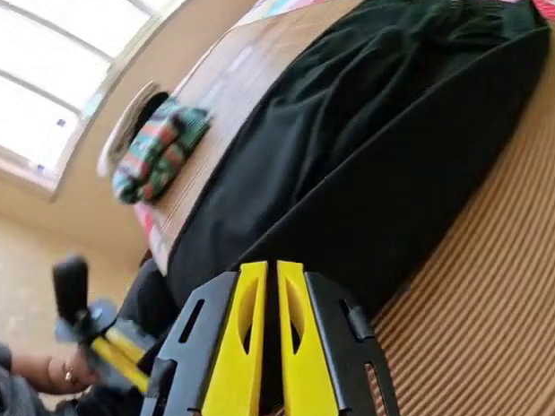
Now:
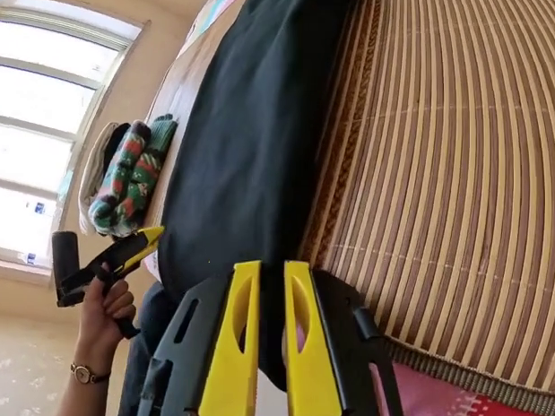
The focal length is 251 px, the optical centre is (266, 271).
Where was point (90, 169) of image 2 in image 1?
[122, 125]
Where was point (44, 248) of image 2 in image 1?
[55, 161]
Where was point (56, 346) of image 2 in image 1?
[45, 256]
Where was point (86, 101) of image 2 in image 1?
[137, 25]
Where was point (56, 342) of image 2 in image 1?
[45, 252]
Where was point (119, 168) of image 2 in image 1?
[149, 152]
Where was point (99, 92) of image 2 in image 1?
[154, 21]
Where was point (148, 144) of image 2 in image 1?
[179, 137]
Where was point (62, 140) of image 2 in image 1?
[100, 59]
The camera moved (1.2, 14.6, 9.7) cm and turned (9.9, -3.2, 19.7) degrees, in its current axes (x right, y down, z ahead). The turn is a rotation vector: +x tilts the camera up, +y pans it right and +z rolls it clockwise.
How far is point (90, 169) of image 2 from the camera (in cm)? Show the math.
In image 1: (122, 125)
Lens distortion: too large to triangulate
Depth ≈ 62.8 cm
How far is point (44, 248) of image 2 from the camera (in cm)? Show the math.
In image 1: (55, 161)
Lens distortion: too large to triangulate
Depth ≈ 125.8 cm
